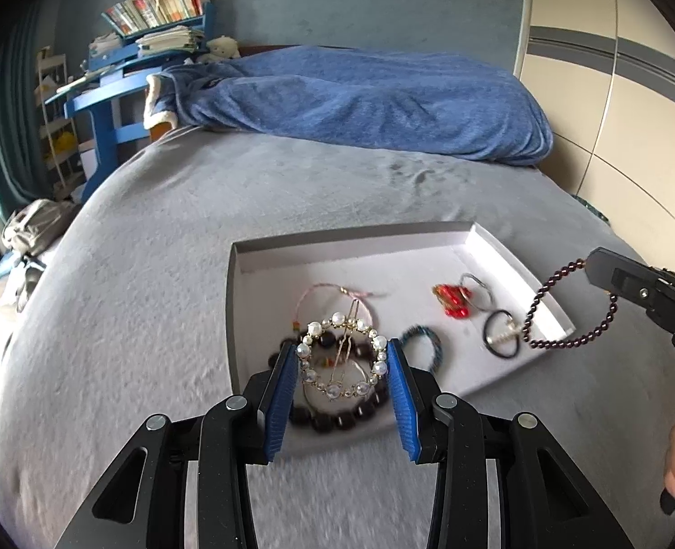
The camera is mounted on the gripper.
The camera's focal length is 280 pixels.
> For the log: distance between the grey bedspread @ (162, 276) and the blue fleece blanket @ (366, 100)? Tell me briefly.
Around 0.739 metres, point to point.
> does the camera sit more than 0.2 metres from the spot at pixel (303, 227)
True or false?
True
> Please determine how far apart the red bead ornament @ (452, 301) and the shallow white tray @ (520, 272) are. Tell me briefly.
About 0.104 metres, straight-line.
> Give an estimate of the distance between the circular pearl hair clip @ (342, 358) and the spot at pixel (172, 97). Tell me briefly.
Approximately 0.859 metres.
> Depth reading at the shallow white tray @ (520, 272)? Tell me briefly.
Estimated at 0.266 metres.
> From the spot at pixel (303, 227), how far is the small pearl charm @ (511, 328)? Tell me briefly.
Best guess: 0.268 metres.
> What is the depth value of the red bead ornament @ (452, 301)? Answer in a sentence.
It's about 0.245 metres away.
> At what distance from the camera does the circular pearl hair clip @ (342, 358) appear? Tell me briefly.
About 0.204 metres.
